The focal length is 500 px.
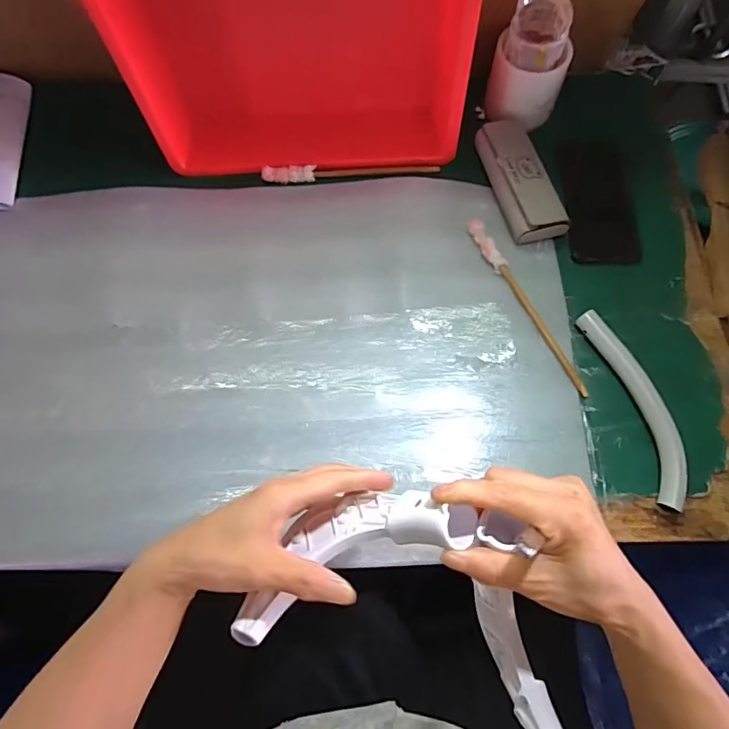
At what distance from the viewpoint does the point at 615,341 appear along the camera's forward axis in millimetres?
502

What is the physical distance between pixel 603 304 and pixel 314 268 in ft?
1.06

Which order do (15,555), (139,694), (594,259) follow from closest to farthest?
(139,694) → (15,555) → (594,259)

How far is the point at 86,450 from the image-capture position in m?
0.51

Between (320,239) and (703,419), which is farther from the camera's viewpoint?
(320,239)

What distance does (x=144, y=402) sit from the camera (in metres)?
0.52

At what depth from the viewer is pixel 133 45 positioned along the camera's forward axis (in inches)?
18.87

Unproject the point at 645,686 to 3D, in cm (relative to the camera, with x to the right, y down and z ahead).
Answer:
(16.7, 19.0, 29.1)

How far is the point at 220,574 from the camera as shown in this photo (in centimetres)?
29.2

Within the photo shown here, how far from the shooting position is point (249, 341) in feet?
1.77

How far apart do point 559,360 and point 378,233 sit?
24.4cm

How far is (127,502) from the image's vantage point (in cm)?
49.5

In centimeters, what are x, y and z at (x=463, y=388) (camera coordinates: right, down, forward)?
(10.3, 2.5, 51.3)

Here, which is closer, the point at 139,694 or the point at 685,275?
the point at 139,694

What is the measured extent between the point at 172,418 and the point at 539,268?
426 millimetres

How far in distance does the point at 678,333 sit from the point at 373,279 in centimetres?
33.5

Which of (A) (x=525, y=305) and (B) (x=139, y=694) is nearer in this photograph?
(B) (x=139, y=694)

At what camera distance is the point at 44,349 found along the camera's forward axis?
0.53 metres

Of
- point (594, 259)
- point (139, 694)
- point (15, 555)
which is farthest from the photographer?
point (594, 259)

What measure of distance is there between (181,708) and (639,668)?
363 millimetres

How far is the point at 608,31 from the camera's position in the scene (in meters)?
0.57

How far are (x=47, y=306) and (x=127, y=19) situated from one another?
296 millimetres

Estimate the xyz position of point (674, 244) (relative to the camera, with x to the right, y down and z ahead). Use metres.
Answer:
(0.352, -0.137, 0.547)
